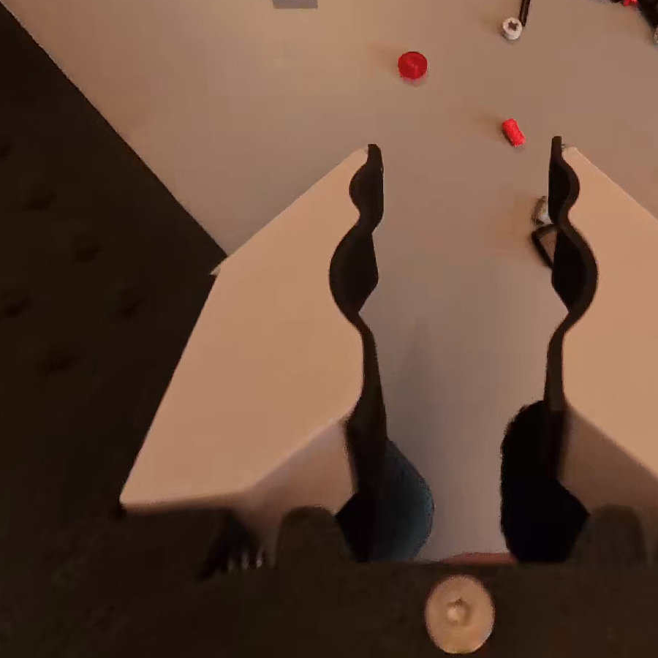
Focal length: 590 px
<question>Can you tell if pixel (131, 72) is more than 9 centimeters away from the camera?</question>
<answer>Yes.</answer>
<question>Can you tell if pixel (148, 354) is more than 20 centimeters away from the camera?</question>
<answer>No.</answer>
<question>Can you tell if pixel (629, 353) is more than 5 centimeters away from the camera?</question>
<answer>Yes.</answer>
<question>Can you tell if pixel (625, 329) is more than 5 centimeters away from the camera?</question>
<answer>Yes.</answer>
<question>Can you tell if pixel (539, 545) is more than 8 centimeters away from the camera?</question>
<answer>Yes.</answer>
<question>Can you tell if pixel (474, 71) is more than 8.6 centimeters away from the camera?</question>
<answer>Yes.</answer>
